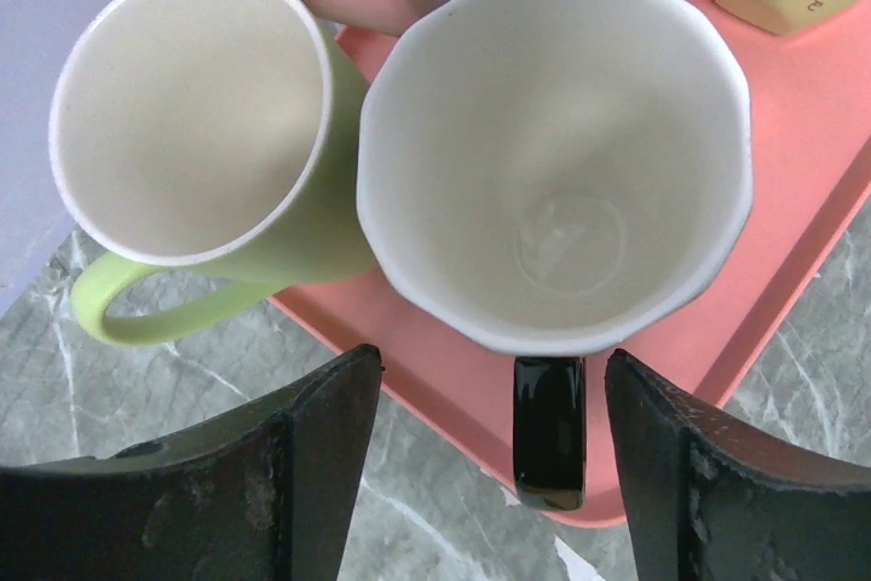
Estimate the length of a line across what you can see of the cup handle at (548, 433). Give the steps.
Real size: about 1.5 cm
Edge pixels: (513, 433), (584, 433)
Apparent size = 584 - 513 = 71 px
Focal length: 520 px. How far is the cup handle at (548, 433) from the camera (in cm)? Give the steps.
Distance = focal length * real size / apparent size = 520 * 1.5 / 71 = 11.0 cm
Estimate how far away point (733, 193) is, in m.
0.101
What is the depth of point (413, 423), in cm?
22.3
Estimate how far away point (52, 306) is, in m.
0.256
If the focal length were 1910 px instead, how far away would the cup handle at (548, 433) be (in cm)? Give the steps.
Distance = focal length * real size / apparent size = 1910 * 1.5 / 71 = 40.4 cm
